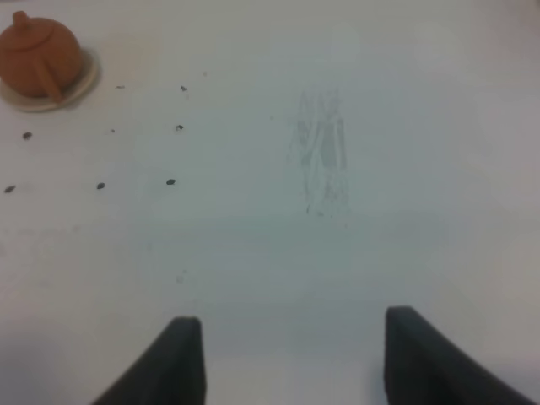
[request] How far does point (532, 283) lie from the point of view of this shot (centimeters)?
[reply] 37.0 cm.
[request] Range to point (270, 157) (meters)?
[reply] 0.475 m.
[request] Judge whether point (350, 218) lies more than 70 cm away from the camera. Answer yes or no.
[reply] No.
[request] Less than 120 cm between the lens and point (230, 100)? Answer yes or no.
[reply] Yes.
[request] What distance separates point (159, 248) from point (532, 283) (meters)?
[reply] 0.287 m.
